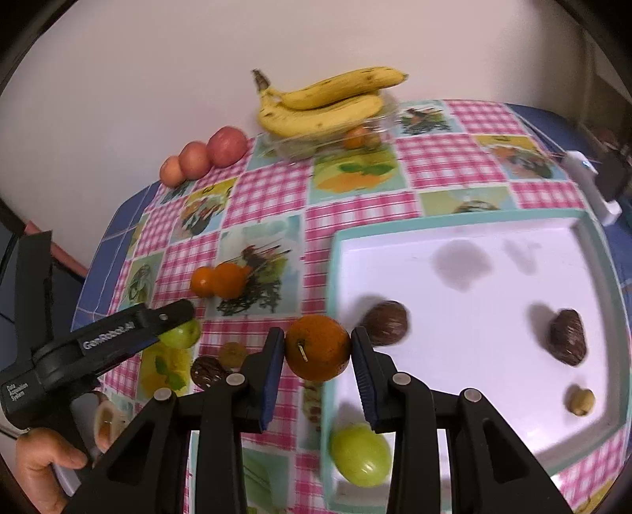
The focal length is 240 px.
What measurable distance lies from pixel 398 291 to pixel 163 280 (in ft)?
1.05

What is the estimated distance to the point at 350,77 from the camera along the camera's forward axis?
0.791ft

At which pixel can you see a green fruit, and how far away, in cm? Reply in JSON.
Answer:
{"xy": [360, 454], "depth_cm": 11.9}

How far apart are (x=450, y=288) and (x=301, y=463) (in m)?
0.19

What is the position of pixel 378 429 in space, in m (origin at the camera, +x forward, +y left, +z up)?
(0.064, -0.021, -0.051)

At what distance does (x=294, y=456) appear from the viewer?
159 millimetres

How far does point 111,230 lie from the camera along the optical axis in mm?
525

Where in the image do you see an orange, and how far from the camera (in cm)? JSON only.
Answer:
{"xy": [318, 348], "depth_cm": 10.9}

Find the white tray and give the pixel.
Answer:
(592,233)

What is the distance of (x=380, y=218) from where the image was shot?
23.2 cm

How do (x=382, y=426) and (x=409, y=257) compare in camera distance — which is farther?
(x=409, y=257)

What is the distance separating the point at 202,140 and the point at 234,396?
0.55 metres

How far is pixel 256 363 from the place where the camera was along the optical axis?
0.280 feet

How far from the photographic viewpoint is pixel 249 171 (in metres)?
0.36

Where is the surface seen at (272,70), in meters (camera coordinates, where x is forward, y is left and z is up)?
(0.312, 0.074, 0.352)

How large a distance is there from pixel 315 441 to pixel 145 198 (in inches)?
25.58

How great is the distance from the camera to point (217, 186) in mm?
374

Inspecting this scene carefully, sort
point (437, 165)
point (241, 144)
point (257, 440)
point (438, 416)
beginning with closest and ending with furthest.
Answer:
point (438, 416) < point (257, 440) < point (437, 165) < point (241, 144)

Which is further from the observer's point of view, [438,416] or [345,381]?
[345,381]

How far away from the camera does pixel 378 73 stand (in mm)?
229
